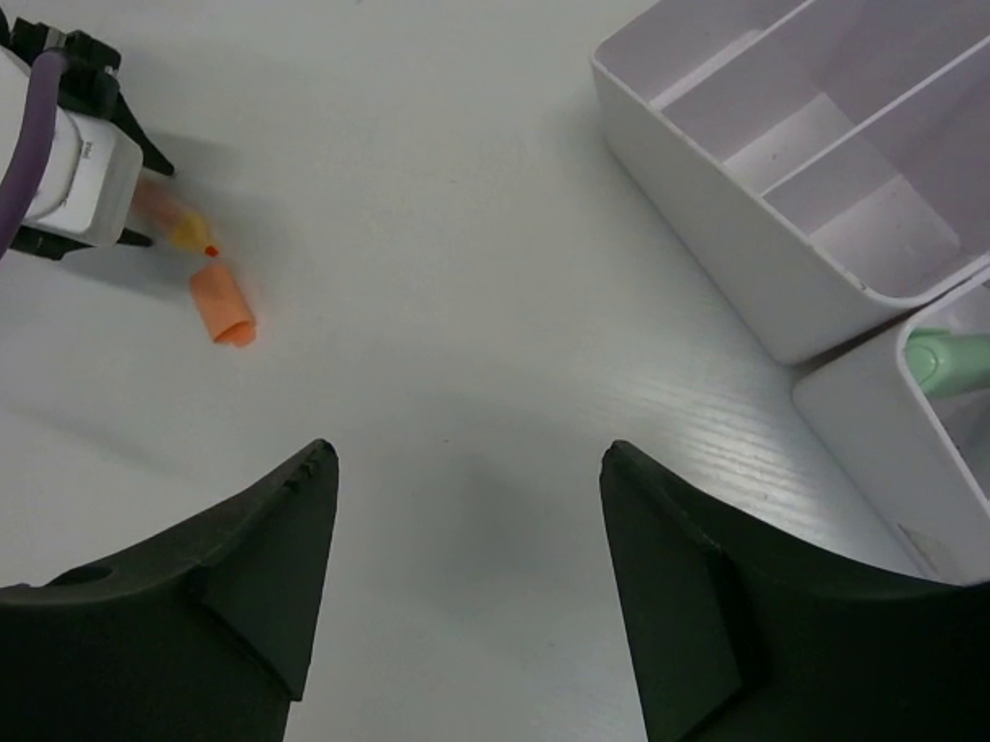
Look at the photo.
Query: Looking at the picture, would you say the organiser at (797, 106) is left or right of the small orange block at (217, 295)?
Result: Right.
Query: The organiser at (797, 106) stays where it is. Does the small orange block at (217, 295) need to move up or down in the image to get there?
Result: Up.
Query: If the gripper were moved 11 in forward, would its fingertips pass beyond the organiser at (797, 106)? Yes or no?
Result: Yes.
